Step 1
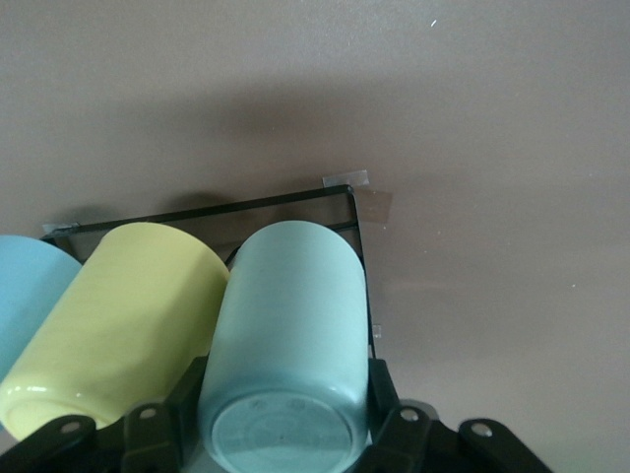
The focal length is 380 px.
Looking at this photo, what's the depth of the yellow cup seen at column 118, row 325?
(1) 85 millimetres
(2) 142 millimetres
(2)
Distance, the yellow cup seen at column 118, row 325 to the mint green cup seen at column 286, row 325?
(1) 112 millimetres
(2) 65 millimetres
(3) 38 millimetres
(2)
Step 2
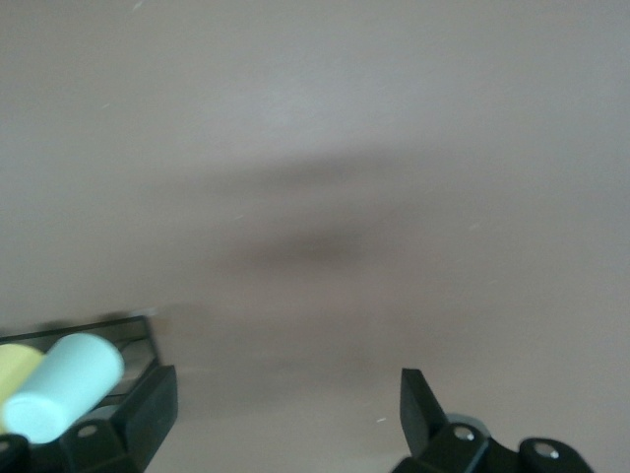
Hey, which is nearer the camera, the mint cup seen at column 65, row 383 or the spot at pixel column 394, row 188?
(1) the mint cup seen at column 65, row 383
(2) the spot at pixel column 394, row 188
(1)
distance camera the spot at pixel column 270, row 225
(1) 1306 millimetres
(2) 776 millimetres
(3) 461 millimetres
(3)
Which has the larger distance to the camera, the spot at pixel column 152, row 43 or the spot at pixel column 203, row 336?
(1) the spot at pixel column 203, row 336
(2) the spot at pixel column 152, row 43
(1)
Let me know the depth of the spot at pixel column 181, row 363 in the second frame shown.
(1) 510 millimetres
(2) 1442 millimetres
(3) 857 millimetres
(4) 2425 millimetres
(1)
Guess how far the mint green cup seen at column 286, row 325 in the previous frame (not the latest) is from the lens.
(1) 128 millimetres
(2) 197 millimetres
(1)
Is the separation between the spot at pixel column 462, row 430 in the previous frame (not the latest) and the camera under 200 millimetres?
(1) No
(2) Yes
(2)
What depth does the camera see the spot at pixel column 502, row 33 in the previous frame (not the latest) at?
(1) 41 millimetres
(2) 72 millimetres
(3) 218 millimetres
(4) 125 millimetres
(3)
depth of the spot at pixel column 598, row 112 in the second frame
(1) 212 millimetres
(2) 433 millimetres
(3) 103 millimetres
(2)
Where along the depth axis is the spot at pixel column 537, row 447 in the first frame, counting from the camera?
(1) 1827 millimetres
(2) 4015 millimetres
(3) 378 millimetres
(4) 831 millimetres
(3)
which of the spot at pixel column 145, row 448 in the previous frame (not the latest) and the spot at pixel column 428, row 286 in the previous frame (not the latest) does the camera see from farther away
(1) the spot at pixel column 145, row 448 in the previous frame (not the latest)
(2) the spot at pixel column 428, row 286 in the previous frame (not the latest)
(2)
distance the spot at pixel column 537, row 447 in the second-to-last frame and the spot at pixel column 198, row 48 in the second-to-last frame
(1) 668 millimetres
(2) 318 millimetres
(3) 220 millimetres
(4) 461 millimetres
(4)
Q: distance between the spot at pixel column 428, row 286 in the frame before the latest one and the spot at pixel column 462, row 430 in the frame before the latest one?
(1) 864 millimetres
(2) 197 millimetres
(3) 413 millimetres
(2)
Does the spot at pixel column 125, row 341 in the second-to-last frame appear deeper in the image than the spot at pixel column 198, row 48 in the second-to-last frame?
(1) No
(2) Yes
(1)
